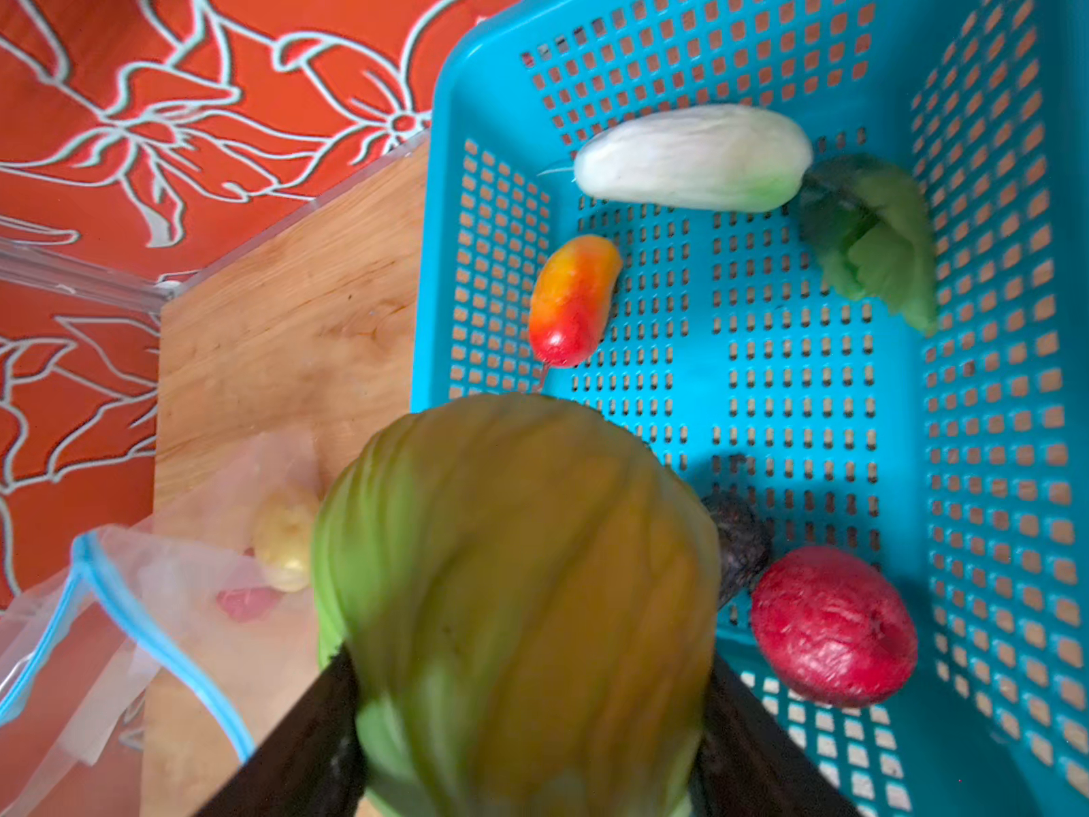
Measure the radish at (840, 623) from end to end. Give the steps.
Actual size ≈ 5.9 cm
Edge pixels: (772, 668), (895, 589)
Apparent size = √((895 − 772)² + (668 − 589)²) = 146 px
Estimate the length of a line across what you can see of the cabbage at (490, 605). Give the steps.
Actual size ≈ 7.1 cm
Edge pixels: (318, 605), (714, 605)
Apparent size = 714 − 318 = 396 px
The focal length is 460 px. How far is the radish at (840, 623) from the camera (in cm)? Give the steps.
Distance = focal length × actual size ÷ apparent size = 460 × 5.9 ÷ 146 = 18.6 cm
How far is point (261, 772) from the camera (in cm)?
6.2
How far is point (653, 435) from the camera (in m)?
0.287
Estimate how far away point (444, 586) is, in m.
0.072
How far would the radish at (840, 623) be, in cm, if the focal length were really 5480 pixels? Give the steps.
Distance = focal length × actual size ÷ apparent size = 5480 × 5.9 ÷ 146 = 221.5 cm
